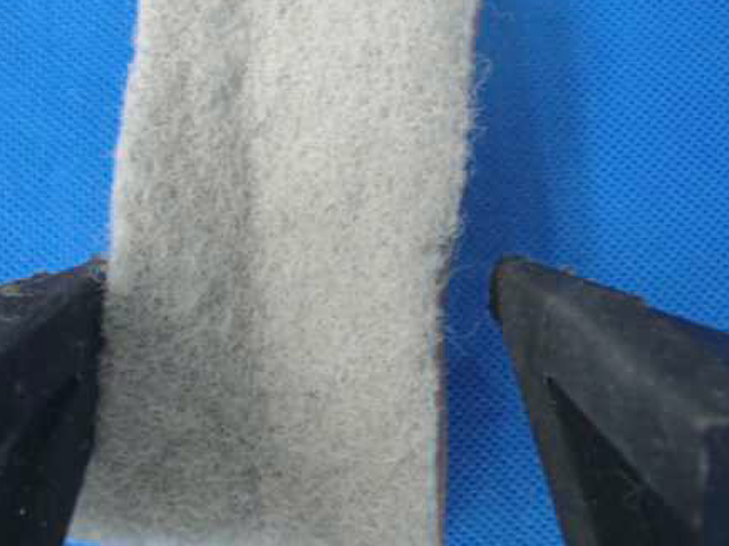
[request] Depth to the point @ (294, 208), please. I need it in centimetres.
[reply] Somewhere near 15.1 centimeters.
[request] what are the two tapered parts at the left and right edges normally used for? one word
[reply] gripping
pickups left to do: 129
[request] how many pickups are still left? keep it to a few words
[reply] 129 pickups
[request] Straight-line distance, the spot at (205, 96) to the point @ (294, 208), in centimetres?
[reply] Close to 2.6 centimeters.
[request] The spot at (205, 96) — depth, in centimetres?
[reply] About 16.3 centimeters from the camera.
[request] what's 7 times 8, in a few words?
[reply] it's 56
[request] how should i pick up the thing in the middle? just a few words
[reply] pinch it gently by its sides
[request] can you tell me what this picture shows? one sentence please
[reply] a fuzzy light grey strip of felt-like material lies on a blue textured surface, with a black gripper finger on either side.
